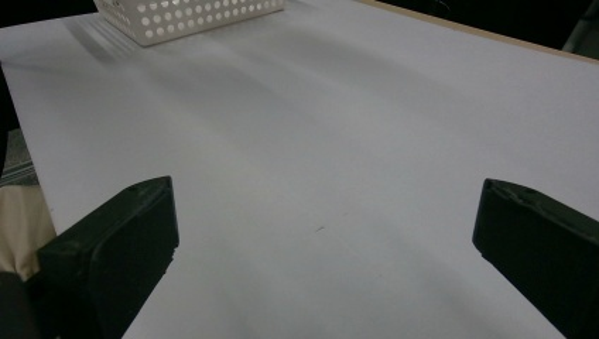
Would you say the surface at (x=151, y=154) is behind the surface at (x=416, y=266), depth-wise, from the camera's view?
Yes.
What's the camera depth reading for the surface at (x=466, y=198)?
0.201 m.
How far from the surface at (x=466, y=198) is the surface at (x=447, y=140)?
0.062 m.
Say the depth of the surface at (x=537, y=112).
0.277 m.
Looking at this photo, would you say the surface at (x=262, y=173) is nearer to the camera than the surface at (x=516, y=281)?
No.
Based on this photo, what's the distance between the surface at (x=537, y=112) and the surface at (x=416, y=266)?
0.216 m.
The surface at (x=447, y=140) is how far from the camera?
0.246 m.
